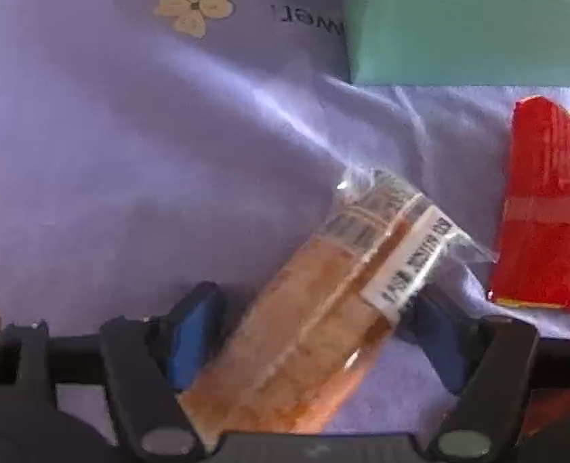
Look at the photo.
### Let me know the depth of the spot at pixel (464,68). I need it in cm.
The camera is 19.0 centimeters from the spot at pixel (464,68).

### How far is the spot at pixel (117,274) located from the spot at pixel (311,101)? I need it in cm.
Somewhere around 10.2 centimeters.

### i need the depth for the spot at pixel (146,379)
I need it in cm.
Close to 8.0 centimeters.

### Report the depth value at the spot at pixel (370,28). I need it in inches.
Approximately 6.7 inches.

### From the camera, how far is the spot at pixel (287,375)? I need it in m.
It's roughly 0.129 meters from the lens.

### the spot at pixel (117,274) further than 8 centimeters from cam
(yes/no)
yes

